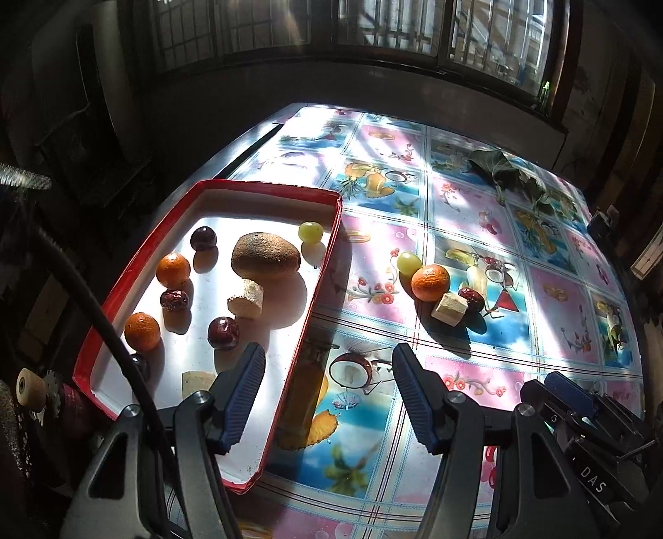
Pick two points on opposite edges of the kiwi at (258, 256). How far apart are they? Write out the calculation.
Physical span ≈ 6.1 cm
Opposite edges: (233, 249), (299, 267)
Apparent span = √((299 − 233)² + (267 − 249)²) = 68 px
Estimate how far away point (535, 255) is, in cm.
27.4
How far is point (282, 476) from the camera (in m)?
0.141
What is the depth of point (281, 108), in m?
1.156
